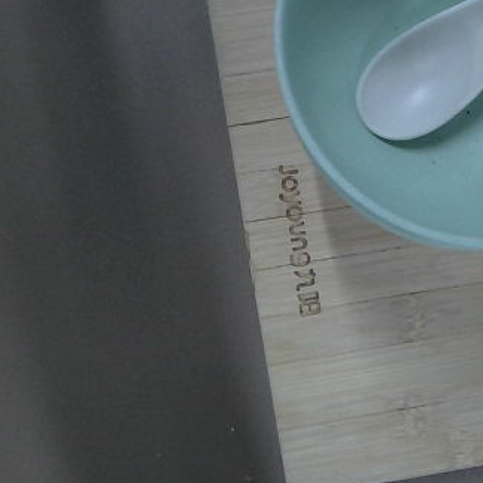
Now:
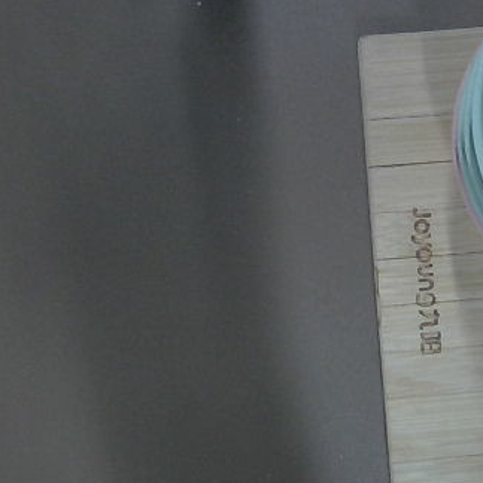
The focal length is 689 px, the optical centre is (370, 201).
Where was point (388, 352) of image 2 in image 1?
[265, 317]
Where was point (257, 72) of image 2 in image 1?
[107, 37]
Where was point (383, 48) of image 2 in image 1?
[232, 0]
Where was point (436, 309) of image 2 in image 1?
[311, 268]
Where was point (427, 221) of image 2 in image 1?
[294, 178]
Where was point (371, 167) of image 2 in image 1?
[231, 126]
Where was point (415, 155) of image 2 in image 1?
[276, 110]
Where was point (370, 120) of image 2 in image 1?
[225, 77]
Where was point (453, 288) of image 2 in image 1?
[328, 245]
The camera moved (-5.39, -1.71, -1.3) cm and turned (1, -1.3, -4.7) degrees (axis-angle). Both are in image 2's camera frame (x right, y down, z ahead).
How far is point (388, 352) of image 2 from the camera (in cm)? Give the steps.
In image 1: (265, 317)
Lens distortion: small
Corrected for the turn = (265, 317) rotated by (-1, 1.3, 4.7) degrees = (271, 321)
Disparity in x = 271 − 388 = -117 px
Pixels from centre = 271 − 370 = -99 px
Depth = (focal length × move right − pixels from centre × move ahead) ÷ disparity = (689 × (-5.39) − (-99) × (-1.3)) ÷ (-117) = (-3713.71 − 128.7) ÷ (-117) = -3842.41 ÷ (-117) = 32.8 cm
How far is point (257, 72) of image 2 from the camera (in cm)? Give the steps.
In image 1: (107, 37)
Lens distortion: small
Corrected for the turn = (107, 37) rotated by (-1, 1.3, 4.7) degrees = (139, 31)
Disparity in x = 139 − 257 = -118 px
Pixels from centre = 139 − 370 = -231 px
Depth = (focal length × move right − pixels from centre × move ahead) ÷ disparity = (689 × (-5.39) − (-231) × (-1.3)) ÷ (-118) = (-3713.71 − 300.3) ÷ (-118) = -4014.01 ÷ (-118) = 34.0 cm
